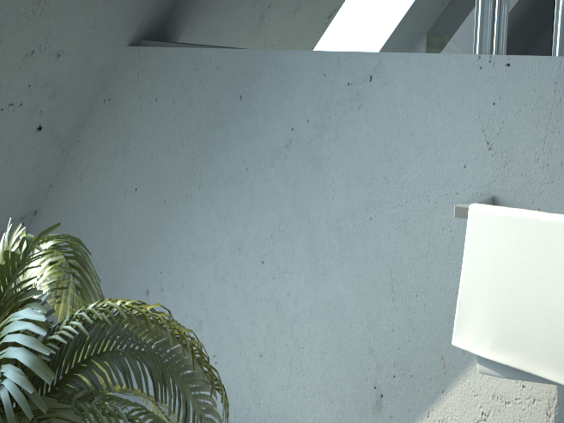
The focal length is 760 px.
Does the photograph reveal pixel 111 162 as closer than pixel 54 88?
No

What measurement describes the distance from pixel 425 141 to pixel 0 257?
1087mm

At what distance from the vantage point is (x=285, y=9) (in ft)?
7.75

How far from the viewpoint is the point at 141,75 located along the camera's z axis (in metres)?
2.59

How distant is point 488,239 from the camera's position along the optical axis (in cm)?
176

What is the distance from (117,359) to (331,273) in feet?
2.66

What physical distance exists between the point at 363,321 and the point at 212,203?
2.08ft

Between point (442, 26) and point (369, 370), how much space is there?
39.9 inches

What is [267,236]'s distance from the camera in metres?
2.39

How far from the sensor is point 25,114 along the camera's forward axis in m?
2.52

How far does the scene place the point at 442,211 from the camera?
2.04 metres

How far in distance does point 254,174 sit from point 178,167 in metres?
0.31

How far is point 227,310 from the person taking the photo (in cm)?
253

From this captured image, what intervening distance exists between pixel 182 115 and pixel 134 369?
1.08 meters

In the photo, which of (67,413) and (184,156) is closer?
(67,413)

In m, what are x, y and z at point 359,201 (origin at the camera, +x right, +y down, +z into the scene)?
(0.22, -0.03, 2.18)

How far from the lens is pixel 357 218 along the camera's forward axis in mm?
2194

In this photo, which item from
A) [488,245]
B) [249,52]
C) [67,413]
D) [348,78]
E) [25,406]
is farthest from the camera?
[249,52]

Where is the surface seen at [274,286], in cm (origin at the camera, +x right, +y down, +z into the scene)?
(-2, 23, 240)

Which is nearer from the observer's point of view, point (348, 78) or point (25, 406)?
point (25, 406)

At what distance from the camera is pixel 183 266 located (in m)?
2.61

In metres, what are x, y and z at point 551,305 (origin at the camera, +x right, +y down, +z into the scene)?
(0.61, 0.21, 1.70)

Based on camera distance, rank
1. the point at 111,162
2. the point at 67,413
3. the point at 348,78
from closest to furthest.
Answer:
the point at 67,413, the point at 348,78, the point at 111,162
